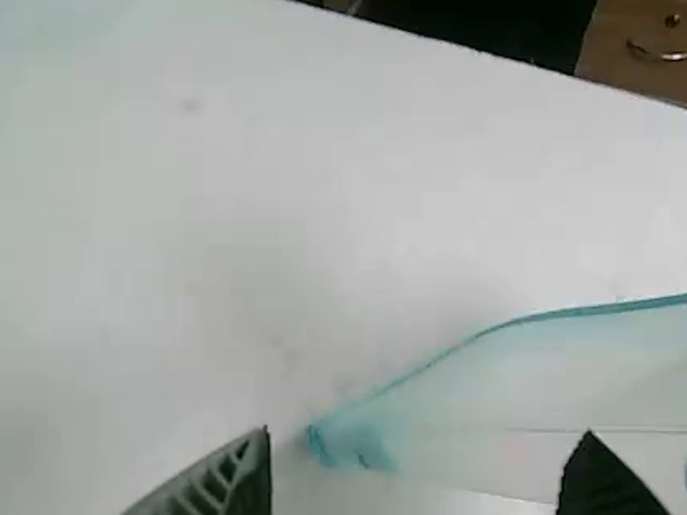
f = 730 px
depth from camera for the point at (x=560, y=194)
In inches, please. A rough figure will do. 19 in
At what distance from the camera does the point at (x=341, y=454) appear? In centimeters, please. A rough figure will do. 35 cm
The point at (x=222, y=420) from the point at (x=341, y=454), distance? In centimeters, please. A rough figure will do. 6 cm
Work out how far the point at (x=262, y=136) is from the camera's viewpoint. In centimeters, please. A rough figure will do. 50 cm
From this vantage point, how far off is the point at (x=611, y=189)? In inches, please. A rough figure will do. 19 in
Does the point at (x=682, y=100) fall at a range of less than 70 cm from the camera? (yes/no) no
